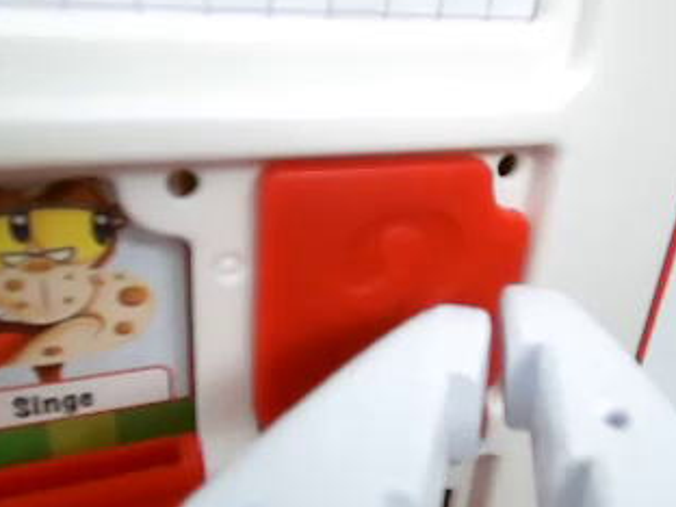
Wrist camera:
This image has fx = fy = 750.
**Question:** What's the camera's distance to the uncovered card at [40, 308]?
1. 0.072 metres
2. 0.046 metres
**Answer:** 1

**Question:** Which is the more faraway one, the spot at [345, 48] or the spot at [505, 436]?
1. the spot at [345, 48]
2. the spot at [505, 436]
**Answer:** 2

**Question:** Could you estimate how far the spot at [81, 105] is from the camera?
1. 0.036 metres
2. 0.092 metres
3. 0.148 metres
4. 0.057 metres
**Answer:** 4

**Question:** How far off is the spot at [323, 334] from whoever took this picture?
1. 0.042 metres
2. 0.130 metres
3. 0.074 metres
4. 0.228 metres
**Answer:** 3

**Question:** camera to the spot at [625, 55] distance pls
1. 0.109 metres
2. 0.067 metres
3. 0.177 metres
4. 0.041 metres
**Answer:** 2

